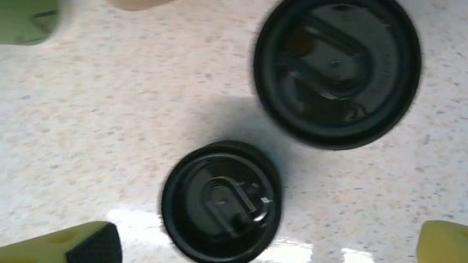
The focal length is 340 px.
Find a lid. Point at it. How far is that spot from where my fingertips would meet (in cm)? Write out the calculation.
Where the fingertips would meet: pixel (266, 237), depth ≈ 9.3 cm
Lid: pixel (338, 63), depth ≈ 16.6 cm
Ahead = object depth - fingertip depth = 16.6 - 9.3 = 7.3 cm
Right of the fingertips ≈ 3.6 cm
Down from the fingertips ≈ -5.9 cm
Straight-line distance = √(ahead² + right² + down²) = √(7.3² + 3.6² + (-5.9)²) = 10.1 cm
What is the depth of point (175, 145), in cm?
30.9
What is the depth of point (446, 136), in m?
0.27
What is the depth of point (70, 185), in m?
0.33
